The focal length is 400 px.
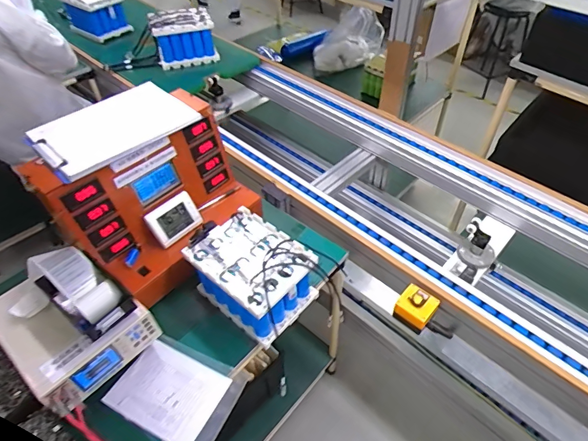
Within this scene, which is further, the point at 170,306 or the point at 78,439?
the point at 170,306

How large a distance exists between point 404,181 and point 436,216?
34.3 centimetres

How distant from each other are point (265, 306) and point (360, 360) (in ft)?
3.21

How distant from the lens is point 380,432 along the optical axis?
1.53 metres

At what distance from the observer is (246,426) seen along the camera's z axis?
1.27 m

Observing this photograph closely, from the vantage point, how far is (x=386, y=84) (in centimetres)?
131.8

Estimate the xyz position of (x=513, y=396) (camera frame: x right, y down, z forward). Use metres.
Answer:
(0.663, 0.531, 1.143)

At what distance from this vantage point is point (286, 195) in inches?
44.43

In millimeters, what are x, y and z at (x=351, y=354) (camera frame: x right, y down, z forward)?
(237, 546, 1601)

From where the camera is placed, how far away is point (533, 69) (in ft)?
3.34

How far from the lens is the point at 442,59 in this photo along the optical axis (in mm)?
1714

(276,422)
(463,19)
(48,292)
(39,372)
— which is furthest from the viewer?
(463,19)

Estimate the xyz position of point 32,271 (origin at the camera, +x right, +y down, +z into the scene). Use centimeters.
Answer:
(-51.7, 10.0, 82.8)

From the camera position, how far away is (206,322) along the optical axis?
987mm

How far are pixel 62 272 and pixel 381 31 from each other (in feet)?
6.00

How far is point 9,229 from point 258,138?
1329 mm

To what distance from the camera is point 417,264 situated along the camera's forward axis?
0.98m

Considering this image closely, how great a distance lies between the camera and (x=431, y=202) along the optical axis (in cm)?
211.0

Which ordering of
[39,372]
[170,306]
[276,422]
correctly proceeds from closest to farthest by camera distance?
[39,372] < [170,306] < [276,422]

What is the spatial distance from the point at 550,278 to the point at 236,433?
5.650 feet

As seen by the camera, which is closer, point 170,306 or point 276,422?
point 170,306

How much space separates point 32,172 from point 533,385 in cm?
117.6

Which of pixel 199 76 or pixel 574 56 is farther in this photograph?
pixel 199 76
